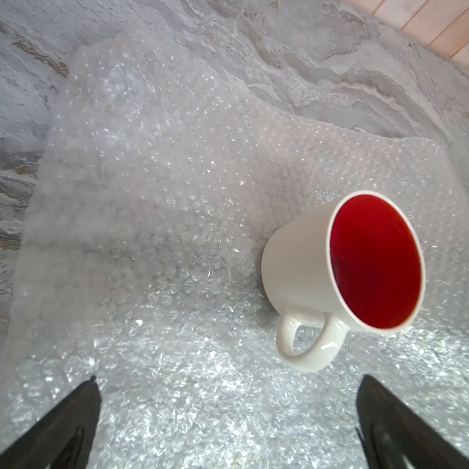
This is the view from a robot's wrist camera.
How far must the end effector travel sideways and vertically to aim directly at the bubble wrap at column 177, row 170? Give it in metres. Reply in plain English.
To line the gripper up with the bubble wrap, it should move 0.040 metres to the left and 0.039 metres up.
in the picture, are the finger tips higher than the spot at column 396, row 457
Yes.
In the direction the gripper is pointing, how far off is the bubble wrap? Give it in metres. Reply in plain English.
The approach-axis offset between the TCP and the bubble wrap is 0.150 metres.
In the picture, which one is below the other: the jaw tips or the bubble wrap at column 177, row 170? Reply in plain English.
The jaw tips appear below the bubble wrap at column 177, row 170 in the picture.
